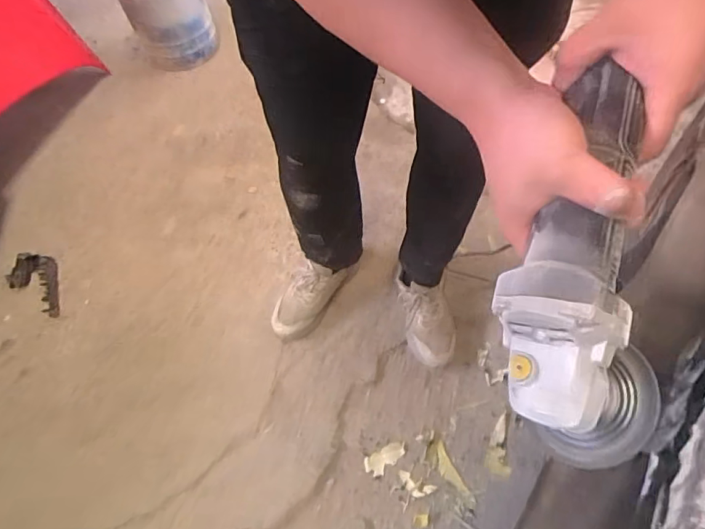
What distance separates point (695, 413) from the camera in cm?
24.6

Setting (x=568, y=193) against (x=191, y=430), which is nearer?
(x=568, y=193)

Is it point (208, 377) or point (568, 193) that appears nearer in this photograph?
point (568, 193)

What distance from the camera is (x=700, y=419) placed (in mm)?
238

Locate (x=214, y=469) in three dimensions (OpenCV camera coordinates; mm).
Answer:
(-280, 421, 943)

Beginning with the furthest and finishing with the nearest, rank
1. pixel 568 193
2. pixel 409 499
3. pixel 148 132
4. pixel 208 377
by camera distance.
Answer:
1. pixel 148 132
2. pixel 208 377
3. pixel 409 499
4. pixel 568 193

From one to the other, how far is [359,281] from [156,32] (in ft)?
3.712

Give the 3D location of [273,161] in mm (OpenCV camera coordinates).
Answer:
(-239, -316, 1419)

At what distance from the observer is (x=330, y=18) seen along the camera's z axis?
362 millimetres

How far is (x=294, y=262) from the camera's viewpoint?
1.204 metres

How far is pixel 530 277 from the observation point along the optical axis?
269 mm

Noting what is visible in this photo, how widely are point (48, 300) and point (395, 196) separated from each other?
94.3 centimetres

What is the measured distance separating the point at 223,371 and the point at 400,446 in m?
0.425

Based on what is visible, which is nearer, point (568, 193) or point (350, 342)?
point (568, 193)

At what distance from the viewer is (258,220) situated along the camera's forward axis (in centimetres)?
130.4

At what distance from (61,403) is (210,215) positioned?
0.580 meters

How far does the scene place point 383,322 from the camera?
109.0 cm

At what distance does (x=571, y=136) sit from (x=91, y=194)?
1.396 m

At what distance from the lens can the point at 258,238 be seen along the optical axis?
49.34 inches

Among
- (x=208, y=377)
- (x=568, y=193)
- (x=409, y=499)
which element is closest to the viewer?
(x=568, y=193)

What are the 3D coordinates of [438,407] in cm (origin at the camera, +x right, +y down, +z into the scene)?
(19.1, 31.3, 98.6)

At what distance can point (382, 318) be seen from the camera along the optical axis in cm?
109.6

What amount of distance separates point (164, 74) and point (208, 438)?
129.6cm
